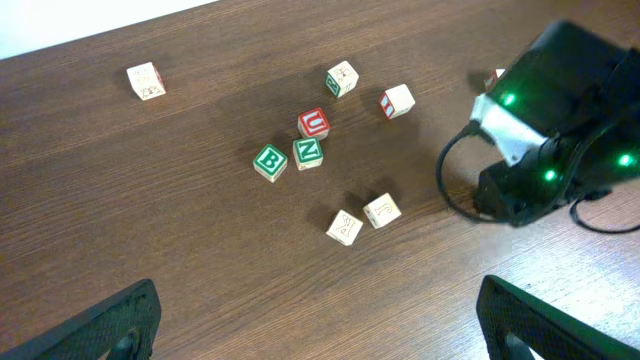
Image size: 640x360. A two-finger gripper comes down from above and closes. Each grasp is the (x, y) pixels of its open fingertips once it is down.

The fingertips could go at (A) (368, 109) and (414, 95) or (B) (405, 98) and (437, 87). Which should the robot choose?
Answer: A

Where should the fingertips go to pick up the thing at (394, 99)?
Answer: [[373, 117], [414, 96]]

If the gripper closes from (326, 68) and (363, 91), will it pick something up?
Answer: Yes

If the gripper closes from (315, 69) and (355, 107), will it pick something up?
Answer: Yes

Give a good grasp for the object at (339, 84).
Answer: [[318, 95], [362, 75]]

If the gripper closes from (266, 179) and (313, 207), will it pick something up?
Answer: No

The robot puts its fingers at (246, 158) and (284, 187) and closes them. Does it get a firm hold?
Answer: Yes

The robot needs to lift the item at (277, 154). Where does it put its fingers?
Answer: [[254, 153], [288, 178]]

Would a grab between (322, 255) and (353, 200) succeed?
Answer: Yes

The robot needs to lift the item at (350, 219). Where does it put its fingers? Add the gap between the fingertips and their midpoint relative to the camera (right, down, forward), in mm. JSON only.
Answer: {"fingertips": [[324, 218], [360, 240]], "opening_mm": 51, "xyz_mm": [26, 59, 395]}

